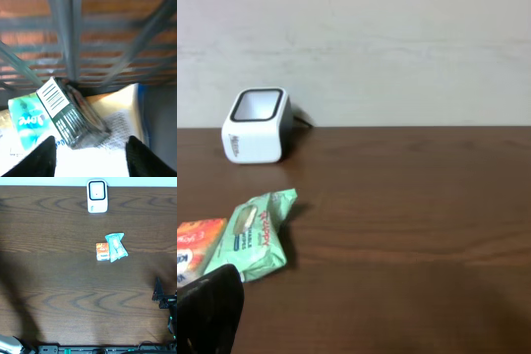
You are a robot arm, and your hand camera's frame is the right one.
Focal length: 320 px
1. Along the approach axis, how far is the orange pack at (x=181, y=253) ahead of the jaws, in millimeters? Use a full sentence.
Counting only the direction the gripper points, the orange pack at (x=181, y=253) is ahead of the jaw tips by 162 millimeters.
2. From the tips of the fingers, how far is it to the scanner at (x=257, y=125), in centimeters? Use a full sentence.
From the fingertips, the distance to the scanner at (x=257, y=125) comes to 43.9 centimeters.
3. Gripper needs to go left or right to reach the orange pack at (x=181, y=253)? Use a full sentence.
To center on the orange pack at (x=181, y=253), the arm must translate left.
